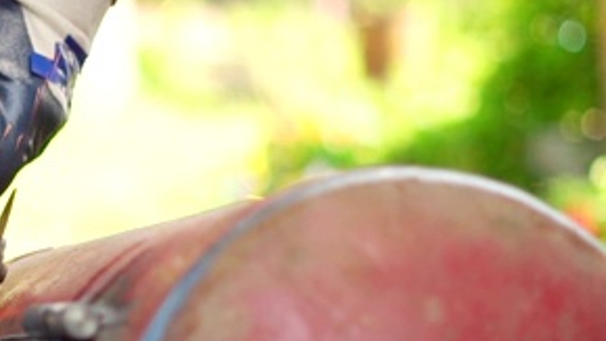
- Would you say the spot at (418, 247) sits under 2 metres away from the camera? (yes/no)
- Yes.
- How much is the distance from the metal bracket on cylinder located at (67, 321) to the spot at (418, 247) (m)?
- 0.20 metres.
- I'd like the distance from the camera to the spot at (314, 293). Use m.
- 1.59 metres.
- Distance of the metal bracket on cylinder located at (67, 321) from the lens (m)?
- 1.66 metres.
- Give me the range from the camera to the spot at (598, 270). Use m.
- 1.65 metres.
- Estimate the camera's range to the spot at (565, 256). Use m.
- 1.64 metres.
